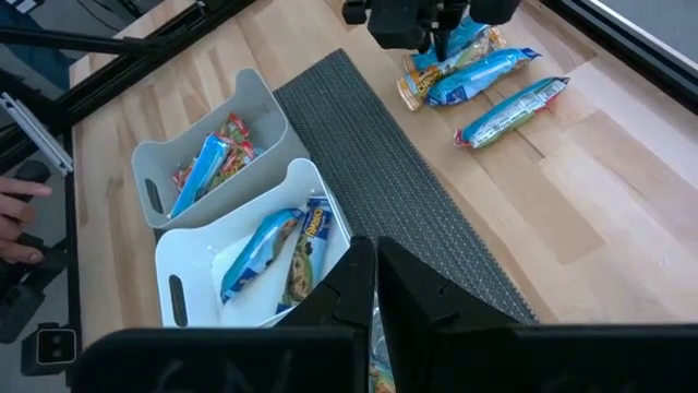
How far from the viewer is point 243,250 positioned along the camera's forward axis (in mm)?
395

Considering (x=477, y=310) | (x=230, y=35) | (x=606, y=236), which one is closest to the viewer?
(x=477, y=310)

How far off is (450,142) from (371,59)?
17.4 centimetres

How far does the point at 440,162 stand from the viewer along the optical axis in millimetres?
395

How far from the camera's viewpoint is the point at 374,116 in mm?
447

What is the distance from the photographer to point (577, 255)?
31.7cm

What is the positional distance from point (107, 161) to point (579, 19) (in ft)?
2.312

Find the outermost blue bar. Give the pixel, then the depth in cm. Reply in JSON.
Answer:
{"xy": [513, 112], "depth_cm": 36.5}

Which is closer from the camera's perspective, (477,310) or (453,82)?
(477,310)

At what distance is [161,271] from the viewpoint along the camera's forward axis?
14.38 inches

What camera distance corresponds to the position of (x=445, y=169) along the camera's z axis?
0.390 metres

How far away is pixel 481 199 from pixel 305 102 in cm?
26.9

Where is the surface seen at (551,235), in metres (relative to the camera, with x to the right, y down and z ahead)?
(0.191, 0.038, 0.330)

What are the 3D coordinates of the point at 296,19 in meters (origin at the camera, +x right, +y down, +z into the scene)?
(-0.082, -0.283, 0.572)

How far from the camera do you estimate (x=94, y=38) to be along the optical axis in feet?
1.878

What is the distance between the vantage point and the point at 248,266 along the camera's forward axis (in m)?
0.384

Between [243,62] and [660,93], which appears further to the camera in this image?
[243,62]

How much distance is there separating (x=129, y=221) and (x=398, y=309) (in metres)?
0.546
